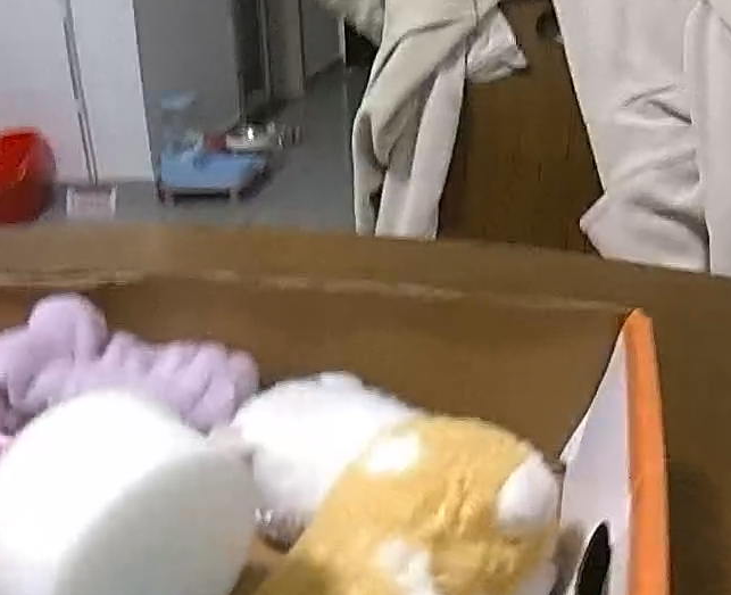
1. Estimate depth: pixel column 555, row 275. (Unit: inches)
18.1 in
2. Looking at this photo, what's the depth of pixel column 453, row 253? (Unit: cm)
48.6 cm
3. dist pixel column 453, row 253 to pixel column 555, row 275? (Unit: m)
0.062 m
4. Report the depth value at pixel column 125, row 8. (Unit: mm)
2552 mm
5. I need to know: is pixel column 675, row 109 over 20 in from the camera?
yes
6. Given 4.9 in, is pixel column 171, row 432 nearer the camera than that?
no
